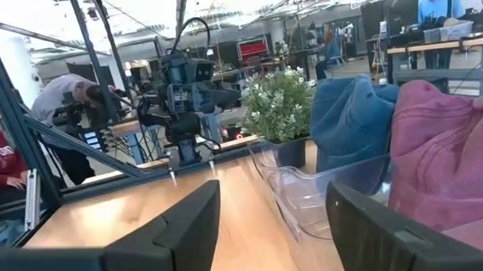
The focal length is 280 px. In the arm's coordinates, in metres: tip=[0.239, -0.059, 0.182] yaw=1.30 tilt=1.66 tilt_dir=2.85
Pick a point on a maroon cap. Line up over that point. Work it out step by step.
Maroon cap: pixel (455, 155)
Spot straight below the gripper: below the image
Offset right in the image ≈ 0.196 m
Offset up in the image ≈ 0.175 m
Image right, in the arm's axes = (cos(yaw), sin(yaw)) = (cos(1.30), sin(1.30)) = (0.267, 0.964)
Image up, in the arm's axes = (-sin(yaw), cos(yaw)) = (-0.964, 0.267)
Move = offset right * image right + offset up * image up = 0.196 * (0.267, 0.964) + 0.175 * (-0.964, 0.267) = (-0.116, 0.236) m
Goal = tip + move = (0.239, -0.059) + (-0.116, 0.236) = (0.123, 0.177) m
Distance to move = sqrt((-0.116)^2 + 0.236^2) = 0.263 m
Lined up before moving (within 0.02 m)? 0.263 >= 0.02, so no
